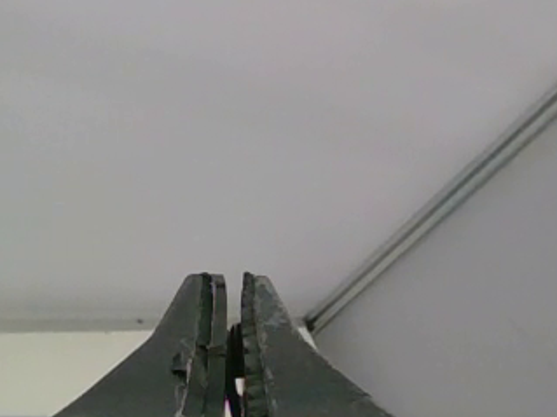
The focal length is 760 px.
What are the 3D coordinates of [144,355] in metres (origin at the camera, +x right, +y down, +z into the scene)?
(-0.017, 0.019, 0.095)

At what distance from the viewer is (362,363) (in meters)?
1.229

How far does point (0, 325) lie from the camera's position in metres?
0.884

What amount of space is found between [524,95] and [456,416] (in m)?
0.475

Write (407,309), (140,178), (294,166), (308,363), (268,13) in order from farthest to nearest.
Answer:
(407,309) > (294,166) > (140,178) > (268,13) > (308,363)

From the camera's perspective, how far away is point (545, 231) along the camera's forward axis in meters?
1.061

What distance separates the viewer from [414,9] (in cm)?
78.8

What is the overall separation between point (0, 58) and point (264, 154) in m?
0.347

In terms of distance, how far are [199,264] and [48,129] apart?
35.9 cm

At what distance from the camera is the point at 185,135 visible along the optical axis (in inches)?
30.48

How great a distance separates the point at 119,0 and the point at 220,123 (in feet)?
0.694

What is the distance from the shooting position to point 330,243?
43.95 inches

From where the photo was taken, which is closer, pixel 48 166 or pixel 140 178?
pixel 48 166

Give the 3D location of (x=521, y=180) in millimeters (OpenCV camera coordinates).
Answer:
(346, -40, 1088)

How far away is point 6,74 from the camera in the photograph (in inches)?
23.89

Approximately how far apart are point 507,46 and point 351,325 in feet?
1.732

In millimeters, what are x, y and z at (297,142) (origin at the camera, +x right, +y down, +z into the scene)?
(22, -77, 878)

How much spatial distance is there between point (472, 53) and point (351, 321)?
1.692ft

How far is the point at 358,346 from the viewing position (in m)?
1.235

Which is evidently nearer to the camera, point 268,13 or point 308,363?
point 308,363

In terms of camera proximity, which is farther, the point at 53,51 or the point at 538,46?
the point at 538,46

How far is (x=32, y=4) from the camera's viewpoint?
0.566 meters

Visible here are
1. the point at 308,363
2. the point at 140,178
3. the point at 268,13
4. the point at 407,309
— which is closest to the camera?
the point at 308,363
